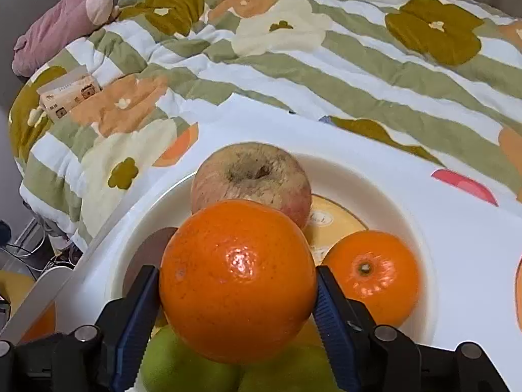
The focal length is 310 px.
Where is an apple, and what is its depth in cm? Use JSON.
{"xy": [252, 181], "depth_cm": 16.4}
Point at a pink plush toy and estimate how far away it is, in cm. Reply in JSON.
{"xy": [60, 24], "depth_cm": 73.9}
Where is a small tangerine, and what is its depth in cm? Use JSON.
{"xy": [376, 277], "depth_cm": 13.4}
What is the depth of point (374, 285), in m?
0.133
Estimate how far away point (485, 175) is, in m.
0.362
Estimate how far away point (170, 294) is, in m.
0.099
